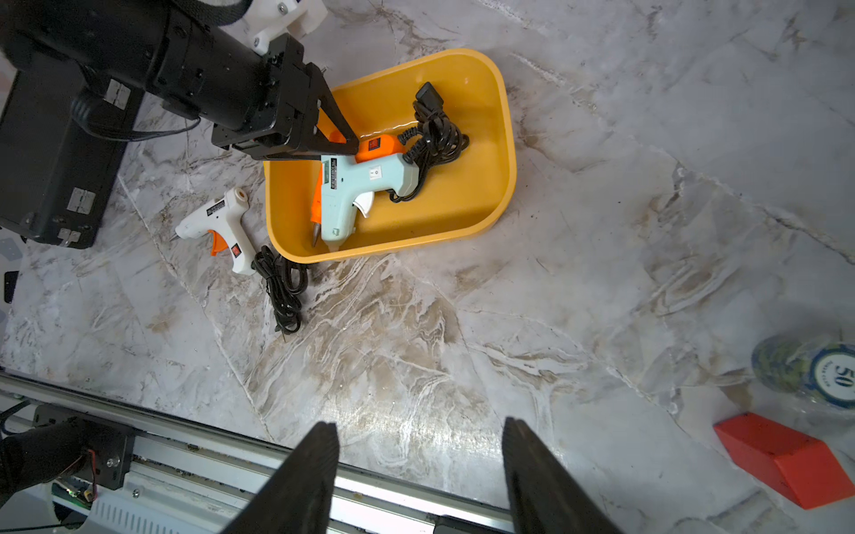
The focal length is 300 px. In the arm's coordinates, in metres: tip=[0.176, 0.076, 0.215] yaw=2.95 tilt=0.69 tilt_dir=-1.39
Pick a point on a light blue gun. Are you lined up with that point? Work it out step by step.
Light blue gun: pixel (352, 180)
Spot straight below the gripper: (484, 360)
Gap right in the picture ≈ -0.120 m
Gap up in the picture ≈ 0.160 m
Picture right, in the arm's axes = (cos(yaw), sin(yaw)) = (cos(2.95), sin(2.95)) = (-0.982, 0.190)
Picture up, in the arm's axes = (-sin(yaw), cos(yaw)) = (-0.190, -0.982)
Move = gap right · picture right + gap up · picture up = -0.120 · (-0.982, 0.190) + 0.160 · (-0.190, -0.982) = (0.087, -0.180) m
New position = tip + move = (0.176, 0.076) + (0.087, -0.180) = (0.263, -0.104) m
Length of the move = √(0.087² + (-0.180)²) = 0.200 m
Lined up (within 0.02 m)? 0.200 ≥ 0.02, so no
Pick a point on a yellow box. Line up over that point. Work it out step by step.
Yellow box: pixel (461, 201)
Spot straight below the gripper: (484, 360)
Gap right in the picture ≈ -0.019 m
Gap up in the picture ≈ 0.149 m
Picture right, in the arm's axes = (cos(yaw), sin(yaw)) = (cos(2.95), sin(2.95)) = (-0.982, 0.190)
Picture up, in the arm's axes = (-sin(yaw), cos(yaw)) = (-0.190, -0.982)
Move = gap right · picture right + gap up · picture up = -0.019 · (-0.982, 0.190) + 0.149 · (-0.190, -0.982) = (-0.010, -0.150) m
New position = tip + move = (0.176, 0.076) + (-0.010, -0.150) = (0.166, -0.074) m
Length of the move = √((-0.010)² + (-0.150)²) = 0.150 m
Lined up before the move (within 0.02 m)? 0.150 ≥ 0.02, so no
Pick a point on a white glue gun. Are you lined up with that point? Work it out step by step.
White glue gun: pixel (217, 216)
Spot straight below the gripper: (484, 360)
Gap right in the picture ≈ -0.325 m
Gap up in the picture ≈ 0.154 m
Picture right, in the arm's axes = (cos(yaw), sin(yaw)) = (cos(2.95), sin(2.95)) = (-0.982, 0.190)
Picture up, in the arm's axes = (-sin(yaw), cos(yaw)) = (-0.190, -0.982)
Move = gap right · picture right + gap up · picture up = -0.325 · (-0.982, 0.190) + 0.154 · (-0.190, -0.982) = (0.290, -0.213) m
New position = tip + move = (0.176, 0.076) + (0.290, -0.213) = (0.466, -0.137) m
Length of the move = √(0.290² + (-0.213)²) = 0.360 m
Lined up (within 0.02 m)? 0.360 ≥ 0.02, so no
